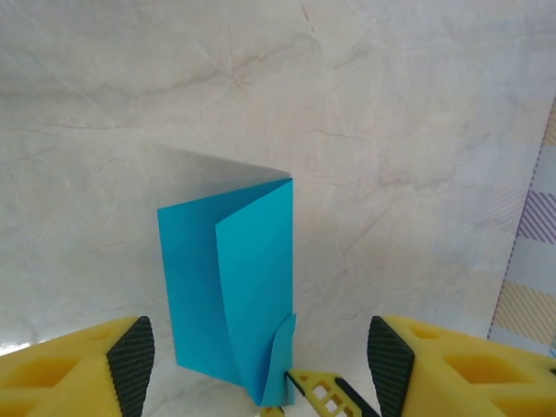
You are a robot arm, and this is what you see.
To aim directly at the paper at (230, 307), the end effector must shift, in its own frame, down.
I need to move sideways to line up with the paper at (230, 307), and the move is 1.6 cm to the left.
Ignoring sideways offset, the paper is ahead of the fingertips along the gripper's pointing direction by 9.1 cm.
